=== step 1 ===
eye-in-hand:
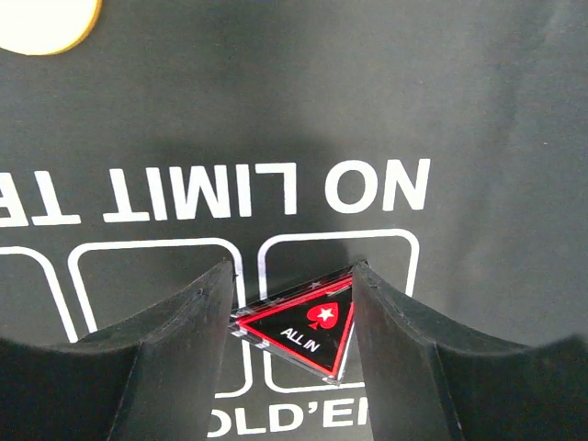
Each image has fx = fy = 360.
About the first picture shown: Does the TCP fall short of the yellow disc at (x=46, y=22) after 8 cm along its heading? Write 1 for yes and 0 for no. 0
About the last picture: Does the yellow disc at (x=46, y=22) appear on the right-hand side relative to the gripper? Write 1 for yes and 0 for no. 0
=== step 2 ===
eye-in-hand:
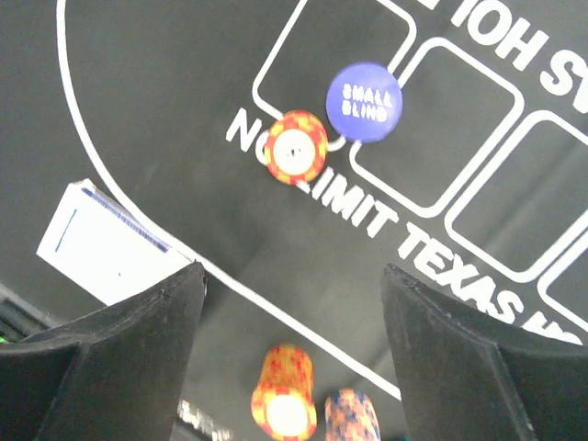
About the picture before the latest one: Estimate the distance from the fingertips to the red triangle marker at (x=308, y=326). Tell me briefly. It measures 3.2 cm.
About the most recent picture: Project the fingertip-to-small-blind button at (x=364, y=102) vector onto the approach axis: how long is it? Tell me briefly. Roughly 12.6 cm.
